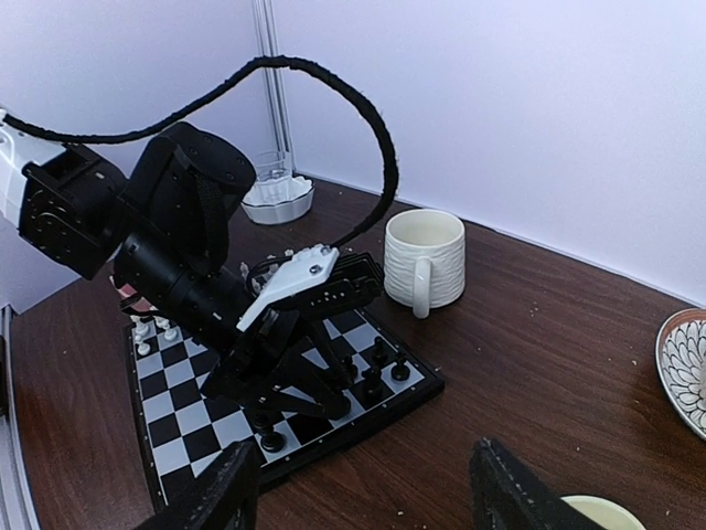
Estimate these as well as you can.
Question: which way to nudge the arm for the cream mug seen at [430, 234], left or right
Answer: right

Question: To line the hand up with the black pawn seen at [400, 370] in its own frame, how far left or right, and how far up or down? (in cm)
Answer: 4 right / 14 down

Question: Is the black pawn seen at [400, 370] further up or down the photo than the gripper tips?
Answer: up

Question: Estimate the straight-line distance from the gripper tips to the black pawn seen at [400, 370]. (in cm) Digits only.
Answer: 25

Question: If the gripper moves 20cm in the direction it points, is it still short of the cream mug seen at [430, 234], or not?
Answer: yes

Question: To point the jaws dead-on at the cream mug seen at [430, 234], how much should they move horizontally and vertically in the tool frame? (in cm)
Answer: 9 right / 7 down

